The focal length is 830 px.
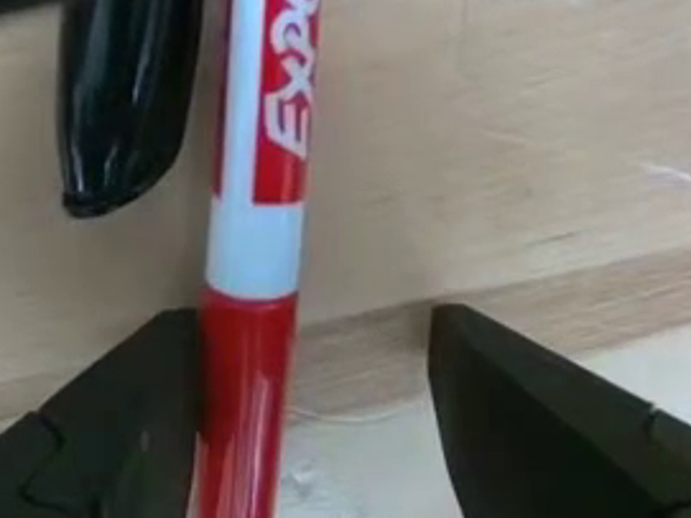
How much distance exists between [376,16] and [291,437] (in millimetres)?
52

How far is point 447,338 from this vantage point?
0.101 meters

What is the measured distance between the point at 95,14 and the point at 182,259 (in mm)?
29

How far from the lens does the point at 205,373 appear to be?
0.311 feet

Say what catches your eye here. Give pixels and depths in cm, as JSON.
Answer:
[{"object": "black marker", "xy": [126, 95], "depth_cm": 8.3}, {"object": "red marker", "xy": [258, 197], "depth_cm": 8.6}]

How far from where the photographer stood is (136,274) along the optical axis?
0.093m

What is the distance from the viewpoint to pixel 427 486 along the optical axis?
0.112 meters

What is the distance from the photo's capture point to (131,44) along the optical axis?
0.081m

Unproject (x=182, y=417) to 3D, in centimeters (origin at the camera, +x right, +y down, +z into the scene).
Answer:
(-1.8, 1.7, 8.8)

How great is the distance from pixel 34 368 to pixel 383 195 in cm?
4.6

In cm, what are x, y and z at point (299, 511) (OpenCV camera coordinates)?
(-0.6, 3.3, 10.9)

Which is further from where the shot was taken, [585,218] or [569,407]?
[585,218]

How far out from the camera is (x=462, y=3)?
0.091m

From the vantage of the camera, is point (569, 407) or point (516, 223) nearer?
point (569, 407)

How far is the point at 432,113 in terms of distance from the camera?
9.5 centimetres

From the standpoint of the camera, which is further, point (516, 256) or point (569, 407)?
point (516, 256)

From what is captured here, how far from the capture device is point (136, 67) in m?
0.082
